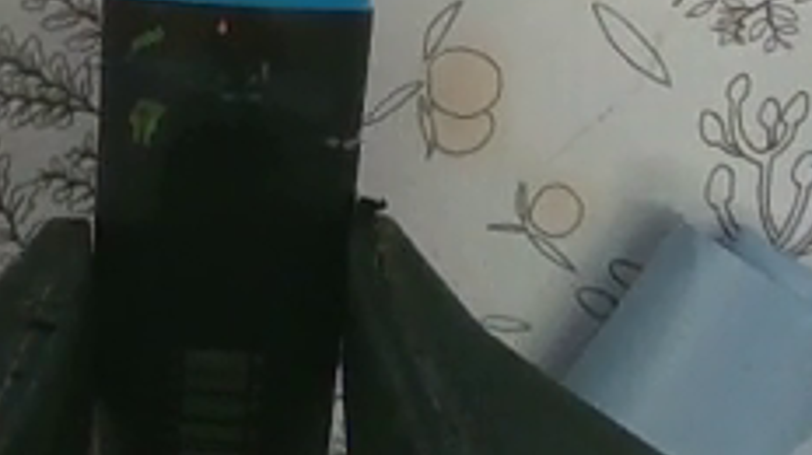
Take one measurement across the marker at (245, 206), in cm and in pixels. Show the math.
Physical span: about 2.5 cm
Edge pixels: (100, 197), (351, 213)
Span in pixels = sqrt((351 - 100)^2 + (213 - 197)^2) = 252 px
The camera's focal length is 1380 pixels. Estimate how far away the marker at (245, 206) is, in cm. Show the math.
Depth = focal length * physical span / span in pixels = 1380 * 2.5 / 252 = 13.7 cm
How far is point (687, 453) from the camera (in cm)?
16.6
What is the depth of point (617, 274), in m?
0.17
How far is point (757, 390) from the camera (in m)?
0.17
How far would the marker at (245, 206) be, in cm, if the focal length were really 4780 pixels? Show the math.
Depth = focal length * physical span / span in pixels = 4780 * 2.5 / 252 = 47.4 cm
